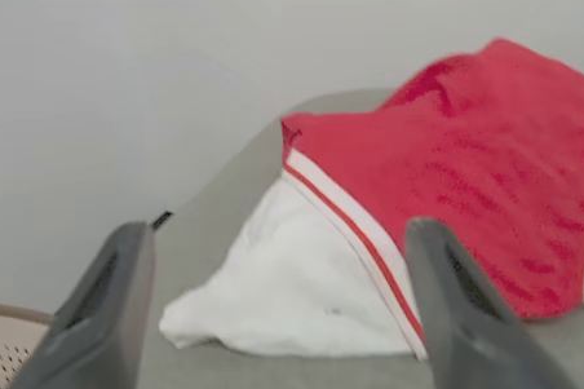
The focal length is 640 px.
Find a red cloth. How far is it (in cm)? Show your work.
Position in the image: (520, 151)
Opposite edges: (467, 54), (562, 311)
Size in the image = √((562 - 467)² + (311 - 54)²) = 274 px
Real size ≈ 14.4 cm
Depth = focal length · real size / size in the image = 640 · 14.4 / 274 = 33.6 cm
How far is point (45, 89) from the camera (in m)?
0.833
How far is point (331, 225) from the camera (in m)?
0.334
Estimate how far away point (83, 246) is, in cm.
94.0
